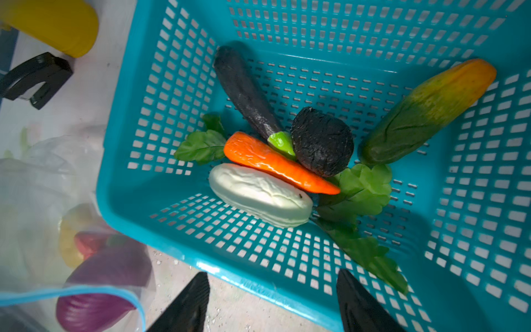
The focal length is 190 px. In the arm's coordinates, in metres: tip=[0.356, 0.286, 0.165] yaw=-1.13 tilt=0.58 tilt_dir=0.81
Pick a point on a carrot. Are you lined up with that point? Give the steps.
Carrot: pixel (246, 151)
Going straight down, the gripper lands at: (292, 231)
Error right in the image ≈ -0.052 m
Error up in the image ≈ 0.083 m
Image right, in the arm's axes = (cos(yaw), sin(yaw)) = (cos(-1.13), sin(-1.13)) = (0.427, -0.904)
Image up, in the arm's axes = (-sin(yaw), cos(yaw)) = (0.904, 0.427)
Move = error right × image right + error up × image up = -0.052 × (0.427, -0.904) + 0.083 × (0.904, 0.427) = (0.053, 0.082) m
Goal = tip + move = (0.356, 0.286) + (0.053, 0.082) = (0.409, 0.368) m
Distance to move = √(0.053² + 0.082²) = 0.098 m
Lined up (within 0.02 m)? 0.098 ≥ 0.02, so no
